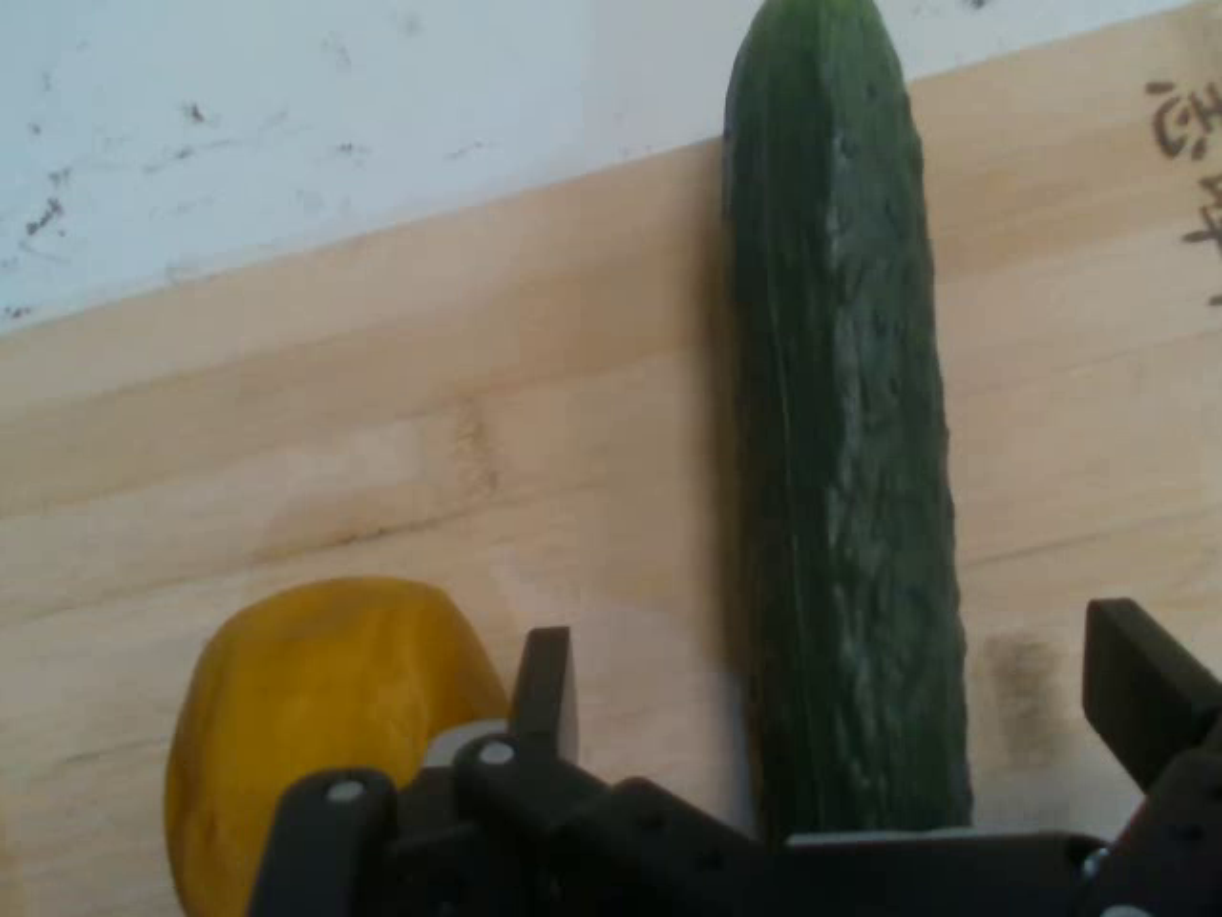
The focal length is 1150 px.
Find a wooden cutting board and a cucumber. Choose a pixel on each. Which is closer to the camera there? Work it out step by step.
Wooden cutting board: at (461, 402), depth ~ 24.6 cm
Cucumber: at (846, 511), depth ~ 19.1 cm
Compare the depths: 19.1 < 24.6
Answer: cucumber
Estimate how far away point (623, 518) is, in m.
0.235
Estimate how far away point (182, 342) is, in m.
0.259
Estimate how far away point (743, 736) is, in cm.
22.1
